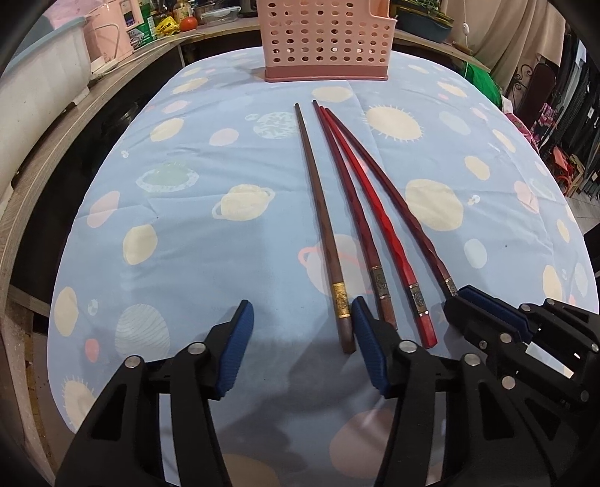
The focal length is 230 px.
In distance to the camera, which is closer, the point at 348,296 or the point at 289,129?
the point at 348,296

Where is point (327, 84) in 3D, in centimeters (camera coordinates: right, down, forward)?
(3.5, -21.0, 25.2)

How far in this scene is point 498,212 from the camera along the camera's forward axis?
0.506 feet

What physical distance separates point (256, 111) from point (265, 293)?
19.6 centimetres

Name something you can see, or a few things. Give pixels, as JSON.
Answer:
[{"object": "gold band", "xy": [341, 299]}]

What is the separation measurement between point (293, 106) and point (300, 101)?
14 mm

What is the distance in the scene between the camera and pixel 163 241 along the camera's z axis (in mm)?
147

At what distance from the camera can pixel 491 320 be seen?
8.2 cm

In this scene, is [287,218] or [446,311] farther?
[287,218]

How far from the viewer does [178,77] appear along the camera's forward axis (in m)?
0.32

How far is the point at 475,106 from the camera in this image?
257mm

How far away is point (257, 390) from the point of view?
0.10 m

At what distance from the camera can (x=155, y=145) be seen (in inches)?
7.96

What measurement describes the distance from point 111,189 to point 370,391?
284 mm

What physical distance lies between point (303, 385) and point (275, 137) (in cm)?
19.6

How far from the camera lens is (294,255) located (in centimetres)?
14.1

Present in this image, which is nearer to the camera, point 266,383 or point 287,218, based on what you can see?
point 266,383

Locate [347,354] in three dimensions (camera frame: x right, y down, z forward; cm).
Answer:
(2.5, 6.1, 11.3)
